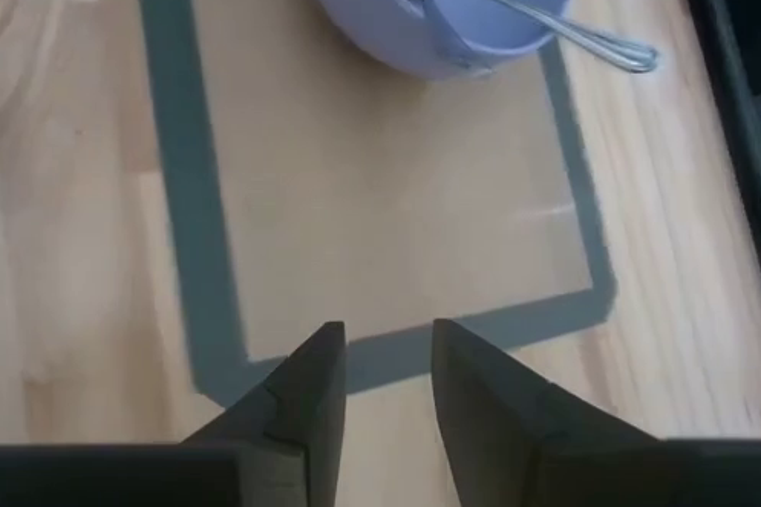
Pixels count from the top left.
How far do the arm's fingertips sit from the metal spoon near (633, 55)? Roughly is fine. 20cm.
